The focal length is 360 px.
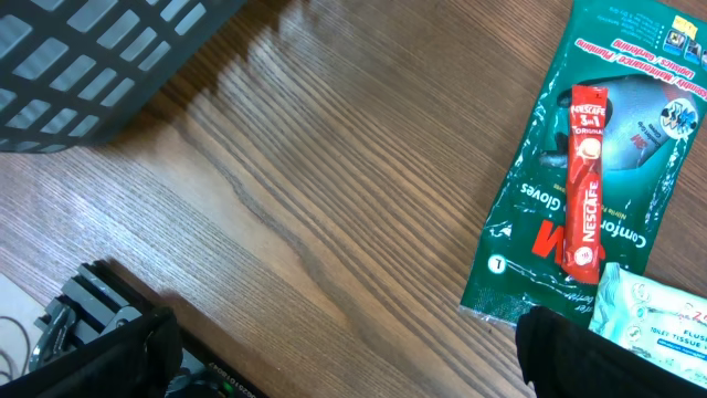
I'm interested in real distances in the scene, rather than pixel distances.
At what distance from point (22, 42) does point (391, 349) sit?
30.1cm

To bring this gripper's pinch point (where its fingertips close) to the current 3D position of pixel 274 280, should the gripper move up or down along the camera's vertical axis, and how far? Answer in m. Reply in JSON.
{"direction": "down", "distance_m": 0.033}

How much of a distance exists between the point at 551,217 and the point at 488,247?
0.055m

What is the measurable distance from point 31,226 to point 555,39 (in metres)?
0.470

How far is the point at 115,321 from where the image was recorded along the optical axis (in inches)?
10.65

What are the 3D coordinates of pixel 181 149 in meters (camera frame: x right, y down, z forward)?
(-0.146, -0.042, 0.300)

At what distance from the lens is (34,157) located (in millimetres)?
299

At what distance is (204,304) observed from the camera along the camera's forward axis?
29.5 centimetres

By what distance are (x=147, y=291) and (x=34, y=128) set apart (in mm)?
146

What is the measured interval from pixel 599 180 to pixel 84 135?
0.387 metres

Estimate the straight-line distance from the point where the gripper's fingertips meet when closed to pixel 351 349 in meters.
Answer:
0.219

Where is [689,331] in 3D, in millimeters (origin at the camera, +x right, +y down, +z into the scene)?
(252, 99, 268)

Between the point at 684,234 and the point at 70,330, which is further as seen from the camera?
the point at 684,234

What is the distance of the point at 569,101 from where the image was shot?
0.934 feet

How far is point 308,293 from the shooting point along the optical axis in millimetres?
296

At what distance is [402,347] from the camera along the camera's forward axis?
0.295 meters

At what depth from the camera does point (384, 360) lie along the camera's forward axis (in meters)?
0.295

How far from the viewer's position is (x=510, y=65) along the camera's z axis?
0.304 m

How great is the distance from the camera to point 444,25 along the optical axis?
0.305 metres

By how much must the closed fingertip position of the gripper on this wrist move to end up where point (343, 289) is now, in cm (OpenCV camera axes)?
(-0.9, 4.0, 20.1)

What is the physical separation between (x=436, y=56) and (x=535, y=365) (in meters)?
0.269

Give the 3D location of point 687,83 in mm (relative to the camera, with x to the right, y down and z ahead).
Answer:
(268, -93, 286)

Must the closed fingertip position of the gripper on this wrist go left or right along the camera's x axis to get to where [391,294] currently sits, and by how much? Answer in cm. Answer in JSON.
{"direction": "right", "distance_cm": 3.1}

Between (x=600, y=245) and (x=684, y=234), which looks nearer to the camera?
(x=600, y=245)
